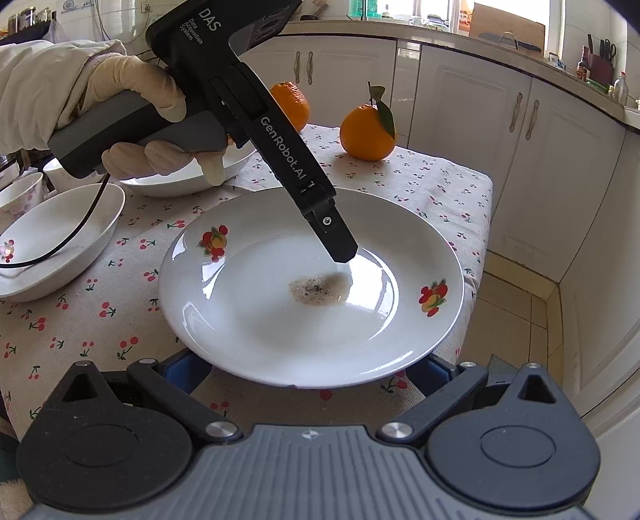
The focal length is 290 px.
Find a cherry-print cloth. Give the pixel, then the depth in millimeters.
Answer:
(100, 320), 173 millimeters

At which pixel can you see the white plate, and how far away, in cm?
[256,328], 15.1 cm

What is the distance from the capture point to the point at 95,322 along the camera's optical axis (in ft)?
0.559

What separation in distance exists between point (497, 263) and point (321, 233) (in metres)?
1.131

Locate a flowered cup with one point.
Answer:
[20,196]

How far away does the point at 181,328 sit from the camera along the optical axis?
116 millimetres

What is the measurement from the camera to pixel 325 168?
370 mm

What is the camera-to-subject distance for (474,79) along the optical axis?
701 millimetres

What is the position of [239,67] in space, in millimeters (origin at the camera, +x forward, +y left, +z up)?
(121, 35, 104)

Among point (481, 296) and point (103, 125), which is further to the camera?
point (481, 296)

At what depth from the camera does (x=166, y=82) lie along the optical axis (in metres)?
0.133

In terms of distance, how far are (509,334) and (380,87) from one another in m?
0.915

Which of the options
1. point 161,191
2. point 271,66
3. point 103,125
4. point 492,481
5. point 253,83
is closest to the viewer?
point 492,481

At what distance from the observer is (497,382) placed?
7.7cm

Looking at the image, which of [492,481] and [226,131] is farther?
[226,131]

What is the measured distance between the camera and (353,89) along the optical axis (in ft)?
3.151

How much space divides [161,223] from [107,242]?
6.0cm

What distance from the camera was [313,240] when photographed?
207mm

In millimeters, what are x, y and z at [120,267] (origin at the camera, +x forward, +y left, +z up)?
(213, 157, 6)

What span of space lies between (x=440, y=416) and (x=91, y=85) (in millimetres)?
249
